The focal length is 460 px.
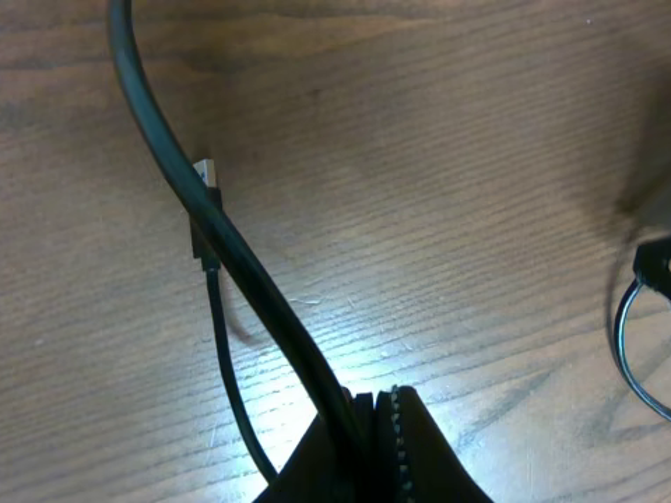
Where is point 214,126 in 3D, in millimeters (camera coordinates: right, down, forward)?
(-51, -53, 197)

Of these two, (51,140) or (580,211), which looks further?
(580,211)

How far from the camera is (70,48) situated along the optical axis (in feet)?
0.618

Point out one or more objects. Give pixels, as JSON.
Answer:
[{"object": "bright sheen", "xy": [344, 369]}]

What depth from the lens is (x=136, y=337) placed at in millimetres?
201

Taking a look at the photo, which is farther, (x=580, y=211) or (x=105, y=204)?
(x=580, y=211)

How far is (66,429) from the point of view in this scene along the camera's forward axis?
7.93 inches

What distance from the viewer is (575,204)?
8.64 inches

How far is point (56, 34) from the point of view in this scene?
0.187 metres

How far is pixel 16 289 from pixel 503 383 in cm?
22.3

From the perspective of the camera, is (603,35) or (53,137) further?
(603,35)

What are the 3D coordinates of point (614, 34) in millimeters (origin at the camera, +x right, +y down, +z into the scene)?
(139, -109, 214)

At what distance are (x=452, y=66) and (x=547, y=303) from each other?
12.6 centimetres

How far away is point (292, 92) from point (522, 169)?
114mm

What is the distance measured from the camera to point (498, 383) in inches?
8.77

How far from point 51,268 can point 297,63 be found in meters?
0.133

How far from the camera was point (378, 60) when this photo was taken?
20.2 cm

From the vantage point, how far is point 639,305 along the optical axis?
0.228 m
